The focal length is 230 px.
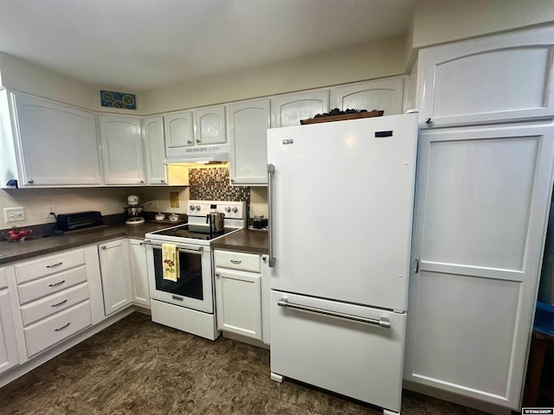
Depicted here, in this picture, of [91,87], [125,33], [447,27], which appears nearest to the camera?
[447,27]

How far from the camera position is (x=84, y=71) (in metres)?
2.02

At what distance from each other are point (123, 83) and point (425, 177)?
2791 mm

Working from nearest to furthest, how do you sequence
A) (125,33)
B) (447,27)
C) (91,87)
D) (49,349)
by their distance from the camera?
1. (447,27)
2. (125,33)
3. (49,349)
4. (91,87)

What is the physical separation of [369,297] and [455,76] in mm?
1301

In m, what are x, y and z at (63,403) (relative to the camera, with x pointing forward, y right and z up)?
(1.46, -1.36, -1.25)

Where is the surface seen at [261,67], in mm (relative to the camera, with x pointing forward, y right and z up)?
(2006, -132, 1228)

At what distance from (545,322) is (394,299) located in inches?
34.8

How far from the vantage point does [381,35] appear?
1593 mm

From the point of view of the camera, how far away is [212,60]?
1.91 meters

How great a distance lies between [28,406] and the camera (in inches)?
56.6

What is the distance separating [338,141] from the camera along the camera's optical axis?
1259 mm

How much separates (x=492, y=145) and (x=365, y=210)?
0.73 m

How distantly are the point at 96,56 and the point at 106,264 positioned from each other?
1760 millimetres

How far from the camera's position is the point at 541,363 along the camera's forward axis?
122 centimetres

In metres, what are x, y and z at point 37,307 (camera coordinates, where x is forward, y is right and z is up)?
(1.69, -1.76, -0.73)

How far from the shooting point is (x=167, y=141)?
7.92 ft

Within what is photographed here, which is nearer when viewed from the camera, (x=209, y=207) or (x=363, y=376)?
(x=363, y=376)

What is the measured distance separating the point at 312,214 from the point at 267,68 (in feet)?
4.67

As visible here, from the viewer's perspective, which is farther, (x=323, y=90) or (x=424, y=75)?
(x=323, y=90)

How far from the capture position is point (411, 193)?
1176 millimetres

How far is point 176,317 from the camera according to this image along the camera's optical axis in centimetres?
212

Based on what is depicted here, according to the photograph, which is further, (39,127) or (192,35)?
(39,127)
